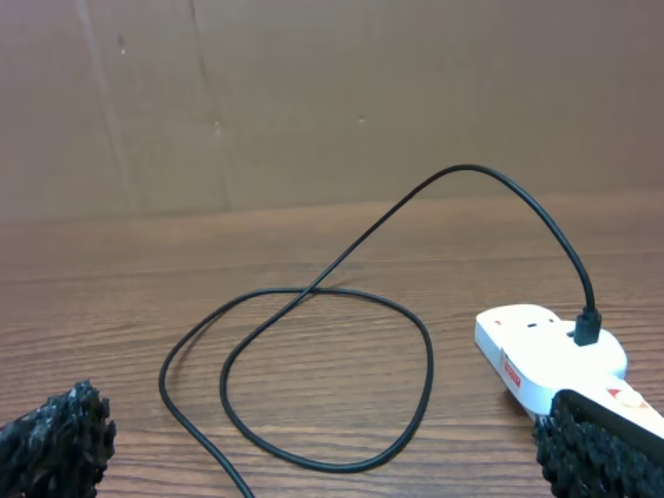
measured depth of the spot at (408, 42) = 53.9 cm.
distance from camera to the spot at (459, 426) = 29.8 cm.
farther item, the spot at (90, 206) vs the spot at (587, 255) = The spot at (90, 206).
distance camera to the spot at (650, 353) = 34.1 cm.
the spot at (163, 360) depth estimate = 38.0 cm.
